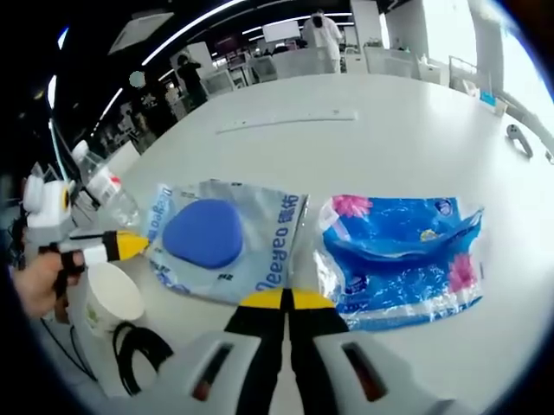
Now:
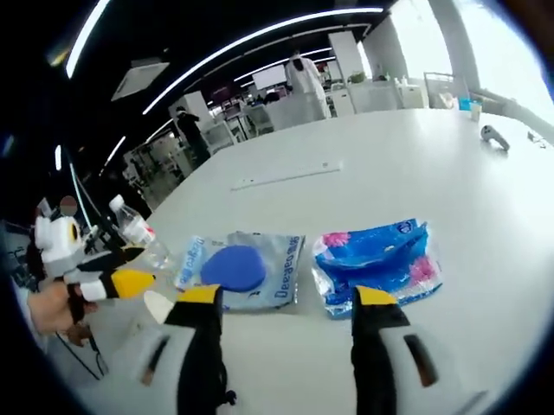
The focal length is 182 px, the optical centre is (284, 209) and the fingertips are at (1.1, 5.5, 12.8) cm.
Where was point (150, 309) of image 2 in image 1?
[93, 288]
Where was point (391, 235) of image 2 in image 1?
[428, 215]
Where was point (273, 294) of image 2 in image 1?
[252, 285]
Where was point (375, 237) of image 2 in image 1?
[406, 212]
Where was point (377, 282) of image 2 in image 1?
[407, 284]
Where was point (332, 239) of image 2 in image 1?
[347, 204]
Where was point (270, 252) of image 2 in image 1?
[252, 212]
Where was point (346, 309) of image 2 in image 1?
[356, 322]
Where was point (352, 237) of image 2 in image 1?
[375, 206]
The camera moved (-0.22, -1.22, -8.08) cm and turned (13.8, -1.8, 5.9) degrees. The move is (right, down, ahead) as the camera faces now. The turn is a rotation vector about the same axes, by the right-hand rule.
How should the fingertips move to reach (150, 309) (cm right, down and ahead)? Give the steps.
Match in image 1: (93, 288)
Lens distortion: too large to triangulate
Depth by eye ≈ 14.6 cm
Right of the camera ≈ -15.9 cm
Down from the camera ≈ 11.9 cm
From the fingertips = (right, down, depth) - fingertips = (-15.9, 11.9, 14.6) - (1.1, 5.5, 12.8) = (-17.0, 6.4, 1.8) cm
Would closing now pinch that exact spot? no
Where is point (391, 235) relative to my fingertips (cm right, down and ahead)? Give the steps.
Match in image 1: (428, 215)
Lens distortion: too large to triangulate
Depth by eye ≈ 19.6 cm
Right of the camera ≈ 13.2 cm
Down from the camera ≈ 3.2 cm
From the fingertips = (right, down, depth) - fingertips = (13.2, 3.2, 19.6) - (1.1, 5.5, 12.8) = (12.1, -2.3, 6.8) cm
Would closing now pinch that exact spot? no
